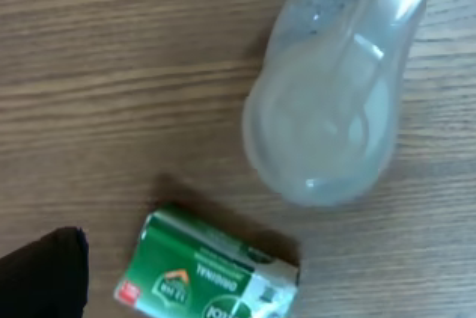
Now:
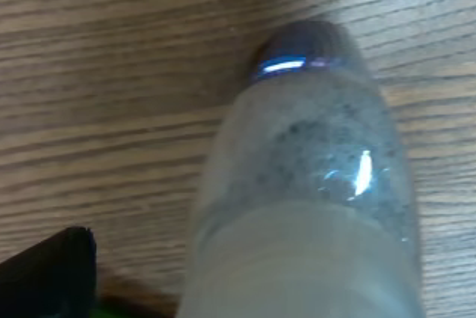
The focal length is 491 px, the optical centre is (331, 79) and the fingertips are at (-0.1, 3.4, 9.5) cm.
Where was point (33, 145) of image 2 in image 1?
[132, 79]
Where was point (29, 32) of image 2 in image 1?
out of view
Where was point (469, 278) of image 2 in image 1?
[448, 199]
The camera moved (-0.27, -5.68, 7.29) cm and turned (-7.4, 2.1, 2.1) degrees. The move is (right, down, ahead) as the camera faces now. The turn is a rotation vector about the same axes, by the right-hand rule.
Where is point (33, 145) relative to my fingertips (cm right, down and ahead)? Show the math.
In image 1: (132, 79)
Lens distortion: small
Without the rotation = (132, 79) rotated by (7.4, -2.1, -2.1) degrees = (108, 23)
Shift in y = 23 - 145 = -122 px
Pixels from centre = 23 - 79 = -56 px
Depth = (focal length * move down - pixels from centre * move ahead) / shift = (491 * (-5.68) - (-56) * 7.29) / (-122) = (-2788.88 - (-408.24)) / (-122) = -2380.64 / (-122) = 19.5 cm
Right of the camera ~ -12.0 cm
Down from the camera ~ 2.6 cm
From the fingertips = (right, down, depth) - fingertips = (-12.0, 2.6, 19.5) - (-0.1, 3.4, 9.5) = (-11.9, -0.8, 10.0) cm
Is that point where the fingertips would close? no
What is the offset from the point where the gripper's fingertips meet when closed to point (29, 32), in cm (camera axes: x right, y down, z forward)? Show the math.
In image 1: out of view, so can't triangulate
Depth by eye ~ 18.5 cm
Right of the camera = (x - centre x) * depth / focal length = (29 - 331) * 18.5 / 491 = -11.4 cm
Down from the camera = (y - centre y) * depth / focal length = (32 - 79) * 18.5 / 491 = -1.8 cm
From the fingertips = (right, down, depth) - fingertips = (-11.4, -1.8, 18.5) - (-0.1, 3.4, 9.5) = (-11.3, -5.2, 9.0) cm
Is that point where the fingertips would close? no
